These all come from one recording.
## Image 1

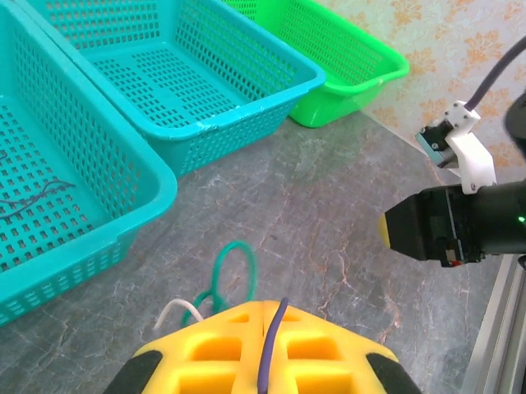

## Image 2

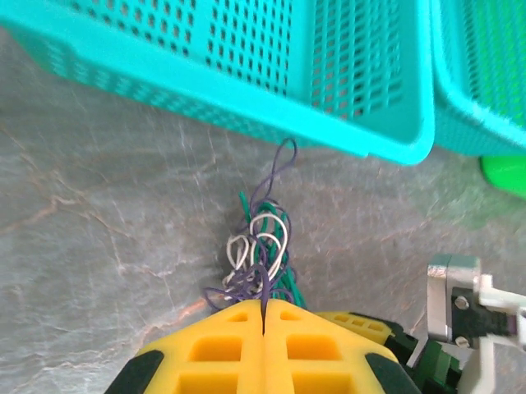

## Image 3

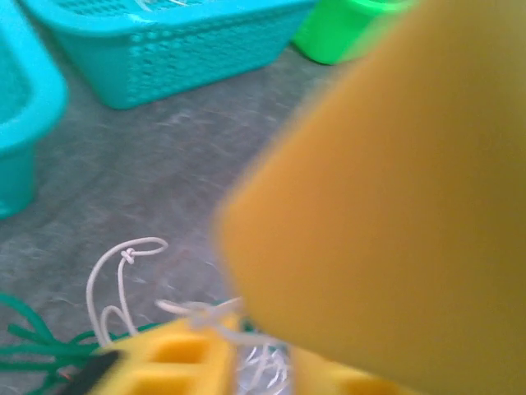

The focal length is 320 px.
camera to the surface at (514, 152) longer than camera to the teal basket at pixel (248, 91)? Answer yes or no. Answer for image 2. yes
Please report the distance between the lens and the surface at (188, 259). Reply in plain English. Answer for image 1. The z-distance from the camera to the surface at (188, 259) is 31.8 cm.
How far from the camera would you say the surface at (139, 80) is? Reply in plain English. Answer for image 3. The depth at the surface at (139, 80) is 25.0 cm.
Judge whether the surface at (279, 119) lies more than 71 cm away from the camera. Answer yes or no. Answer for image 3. no
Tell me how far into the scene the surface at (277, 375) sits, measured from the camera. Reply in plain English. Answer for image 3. The surface at (277, 375) lies at roughly 20.7 cm from the camera.
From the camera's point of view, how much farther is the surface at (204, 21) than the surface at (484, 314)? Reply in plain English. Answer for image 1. The distance from the camera to the surface at (204, 21) exceeds that to the surface at (484, 314) by 14.6 cm.
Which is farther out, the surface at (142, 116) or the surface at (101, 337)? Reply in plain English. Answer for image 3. Of the two, the surface at (142, 116) and the surface at (101, 337), the farther is the surface at (142, 116).
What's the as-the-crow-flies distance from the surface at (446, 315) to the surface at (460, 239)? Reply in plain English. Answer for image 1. Between the surface at (446, 315) and the surface at (460, 239), the distance is 14.5 cm.
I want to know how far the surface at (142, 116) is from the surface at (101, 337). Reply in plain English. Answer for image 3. Between the surface at (142, 116) and the surface at (101, 337), the distance is 18.2 cm.
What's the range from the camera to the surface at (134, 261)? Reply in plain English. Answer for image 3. The distance from the camera to the surface at (134, 261) is 21.9 cm.
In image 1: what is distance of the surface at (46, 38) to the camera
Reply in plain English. The depth of the surface at (46, 38) is 31.9 cm.
